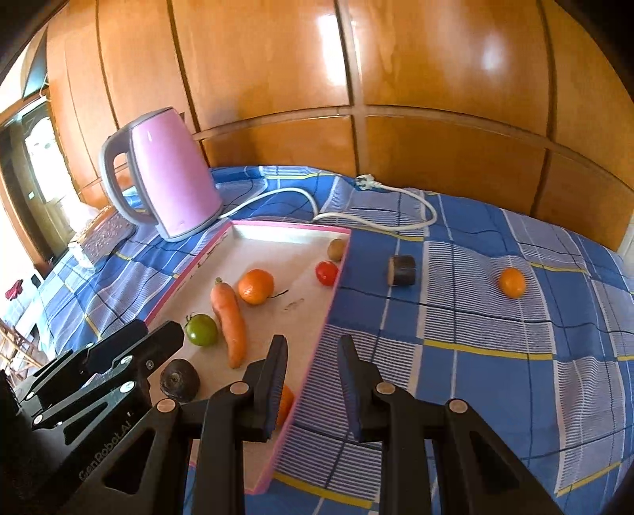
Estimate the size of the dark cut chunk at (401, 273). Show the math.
Physical size: about 3.3 cm
Edges: (401, 255), (401, 286)
Size in the image = 286 - 255 = 31 px
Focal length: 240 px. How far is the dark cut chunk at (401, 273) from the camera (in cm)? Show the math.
Distance = focal length * physical size / size in the image = 240 * 3.3 / 31 = 25.5 cm
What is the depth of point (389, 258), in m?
0.295
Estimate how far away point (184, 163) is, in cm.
34.0
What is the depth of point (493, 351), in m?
0.183
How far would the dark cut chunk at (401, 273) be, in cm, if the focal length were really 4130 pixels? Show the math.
Distance = focal length * physical size / size in the image = 4130 * 3.3 / 31 = 439.6 cm
